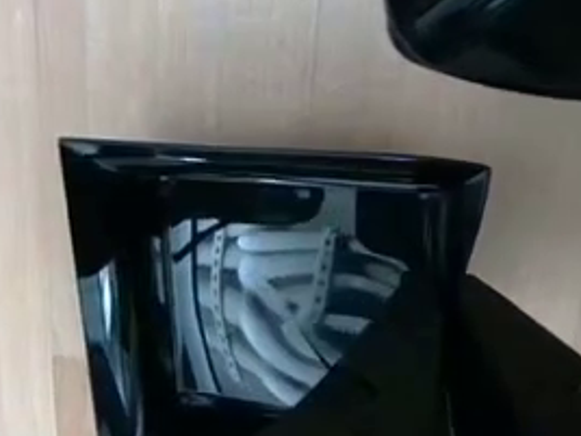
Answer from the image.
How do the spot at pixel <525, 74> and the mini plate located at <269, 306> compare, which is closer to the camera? spot at pixel <525, 74>
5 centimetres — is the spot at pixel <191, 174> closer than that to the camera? No
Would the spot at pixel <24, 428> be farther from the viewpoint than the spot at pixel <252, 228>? Yes
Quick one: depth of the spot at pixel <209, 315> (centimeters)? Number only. 10.9
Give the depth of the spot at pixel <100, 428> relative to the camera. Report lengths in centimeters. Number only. 11.8
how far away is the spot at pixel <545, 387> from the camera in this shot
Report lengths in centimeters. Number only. 6.9
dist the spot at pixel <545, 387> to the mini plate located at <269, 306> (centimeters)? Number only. 4.6
